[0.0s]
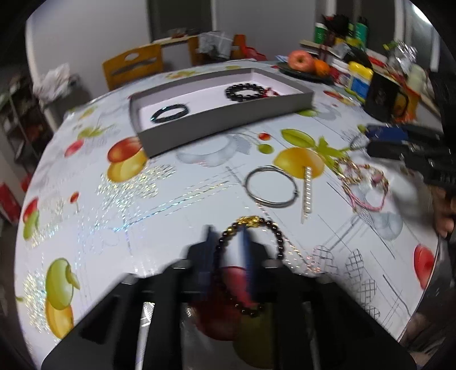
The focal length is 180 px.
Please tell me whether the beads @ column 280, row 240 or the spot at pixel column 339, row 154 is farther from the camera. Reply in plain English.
My answer is the spot at pixel column 339, row 154.
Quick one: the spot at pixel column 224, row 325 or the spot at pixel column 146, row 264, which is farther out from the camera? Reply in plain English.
The spot at pixel column 146, row 264 is deeper.
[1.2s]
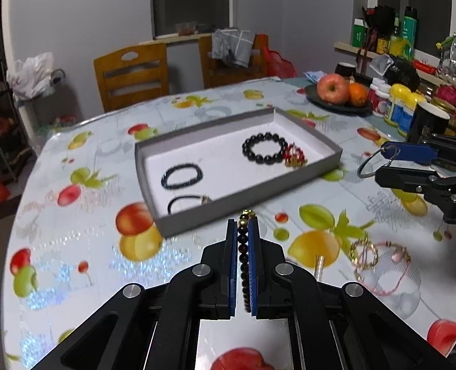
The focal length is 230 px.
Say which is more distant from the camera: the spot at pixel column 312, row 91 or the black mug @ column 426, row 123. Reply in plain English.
It would be the spot at pixel column 312, row 91.
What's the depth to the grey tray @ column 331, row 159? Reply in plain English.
Depth: 317 mm.
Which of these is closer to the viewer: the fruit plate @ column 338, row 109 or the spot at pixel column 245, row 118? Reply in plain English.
Going with the spot at pixel column 245, row 118.
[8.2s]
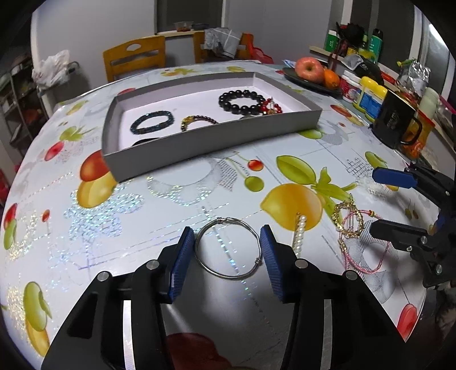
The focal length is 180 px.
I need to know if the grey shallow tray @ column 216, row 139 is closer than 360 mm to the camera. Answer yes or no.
Yes.
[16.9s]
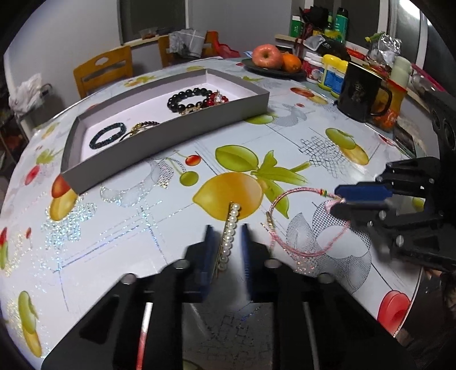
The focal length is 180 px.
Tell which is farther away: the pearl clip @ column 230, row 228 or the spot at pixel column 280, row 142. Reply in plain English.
I'd go with the spot at pixel column 280, row 142.
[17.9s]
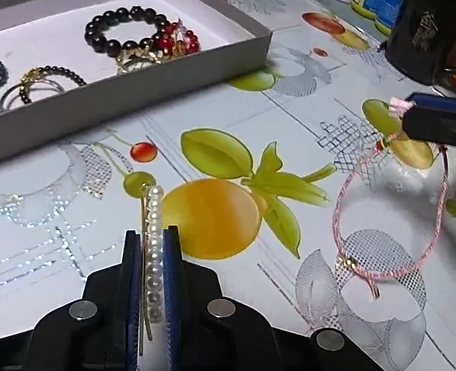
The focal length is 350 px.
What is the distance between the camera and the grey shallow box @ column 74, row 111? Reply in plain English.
195 mm from the camera.
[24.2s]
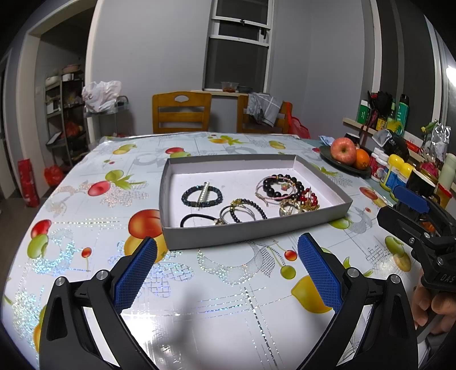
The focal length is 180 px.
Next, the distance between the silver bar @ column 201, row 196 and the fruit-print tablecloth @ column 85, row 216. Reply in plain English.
That's roughly 197 mm.
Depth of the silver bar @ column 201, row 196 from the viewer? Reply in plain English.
Maybe 270 mm.
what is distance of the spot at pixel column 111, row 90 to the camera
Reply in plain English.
Estimated at 807 mm.
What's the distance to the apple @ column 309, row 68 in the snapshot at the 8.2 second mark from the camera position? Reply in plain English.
I'd say 361 mm.
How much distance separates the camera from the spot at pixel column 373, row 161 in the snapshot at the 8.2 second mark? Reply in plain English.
Approximately 214 mm.
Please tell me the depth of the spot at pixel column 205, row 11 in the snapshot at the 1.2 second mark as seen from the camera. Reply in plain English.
It's about 1131 mm away.
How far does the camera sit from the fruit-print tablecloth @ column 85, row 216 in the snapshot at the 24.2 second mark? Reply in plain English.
Roughly 207 mm from the viewpoint.
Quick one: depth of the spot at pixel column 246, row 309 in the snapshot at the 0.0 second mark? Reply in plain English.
93 mm or so.
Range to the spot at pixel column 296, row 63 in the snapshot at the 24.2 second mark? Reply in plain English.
I'd estimate 1156 mm.
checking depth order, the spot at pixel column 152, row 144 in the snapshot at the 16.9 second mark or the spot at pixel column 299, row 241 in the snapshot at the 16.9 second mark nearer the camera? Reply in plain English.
The spot at pixel column 299, row 241 in the snapshot at the 16.9 second mark is closer.
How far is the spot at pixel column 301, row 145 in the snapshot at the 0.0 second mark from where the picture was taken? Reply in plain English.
That's 204 mm.
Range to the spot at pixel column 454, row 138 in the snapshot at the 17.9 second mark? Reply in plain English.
Looks like 145 mm.
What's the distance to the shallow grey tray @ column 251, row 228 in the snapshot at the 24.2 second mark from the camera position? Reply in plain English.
Depth: 196 mm.
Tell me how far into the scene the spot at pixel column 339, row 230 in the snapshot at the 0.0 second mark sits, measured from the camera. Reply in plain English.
Close to 127 mm.
